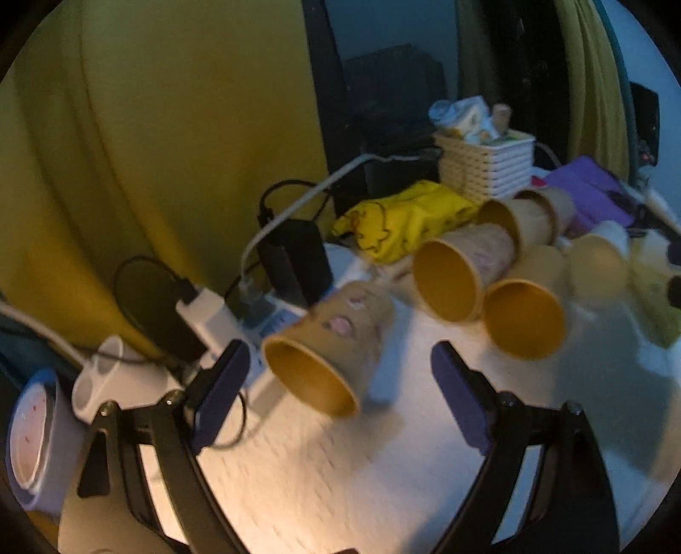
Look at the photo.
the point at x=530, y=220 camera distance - 18.9 cm
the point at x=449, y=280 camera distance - 20.6 cm
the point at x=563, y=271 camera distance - 14.8 cm
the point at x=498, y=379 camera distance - 15.2 cm
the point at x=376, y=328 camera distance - 16.4 cm
